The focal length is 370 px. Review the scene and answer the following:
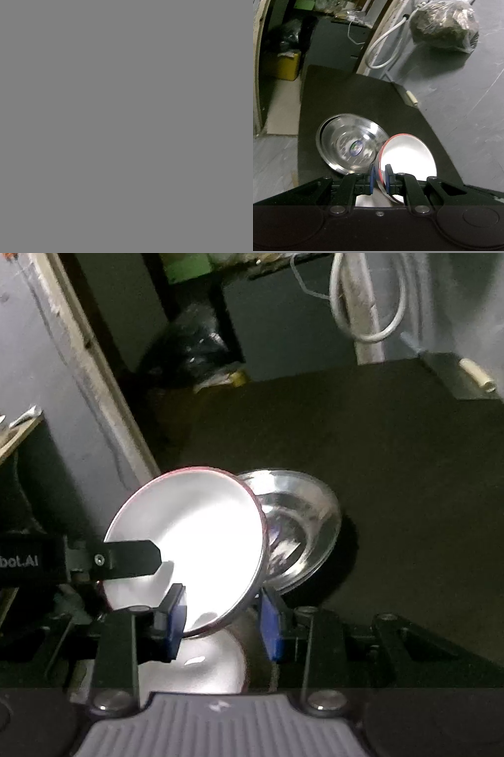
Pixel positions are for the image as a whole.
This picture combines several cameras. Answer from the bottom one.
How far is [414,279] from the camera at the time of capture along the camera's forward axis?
2.021 feet

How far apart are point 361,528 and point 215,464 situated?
8.75 inches

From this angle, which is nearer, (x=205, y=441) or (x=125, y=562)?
(x=125, y=562)

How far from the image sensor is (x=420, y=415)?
44.6cm

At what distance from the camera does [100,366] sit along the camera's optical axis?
2.984 ft

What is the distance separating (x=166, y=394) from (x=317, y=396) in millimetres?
1402

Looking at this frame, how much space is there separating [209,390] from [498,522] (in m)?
1.637

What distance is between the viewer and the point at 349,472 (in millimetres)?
399

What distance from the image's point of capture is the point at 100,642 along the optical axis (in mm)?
74

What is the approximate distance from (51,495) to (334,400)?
1.070 metres

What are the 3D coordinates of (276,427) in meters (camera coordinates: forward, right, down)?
(0.511, 0.036, -0.110)

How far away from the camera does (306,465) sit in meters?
0.429

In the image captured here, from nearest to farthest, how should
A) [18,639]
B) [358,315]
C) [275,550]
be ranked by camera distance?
[18,639], [275,550], [358,315]

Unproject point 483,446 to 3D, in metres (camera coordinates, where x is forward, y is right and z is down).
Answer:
(0.368, 0.275, -0.068)

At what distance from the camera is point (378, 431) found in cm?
44.2

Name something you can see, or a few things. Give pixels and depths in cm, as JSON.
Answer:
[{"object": "steel bowls", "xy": [299, 528], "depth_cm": 34.0}]

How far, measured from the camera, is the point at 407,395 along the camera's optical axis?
49.2cm

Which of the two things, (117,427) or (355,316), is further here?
(117,427)
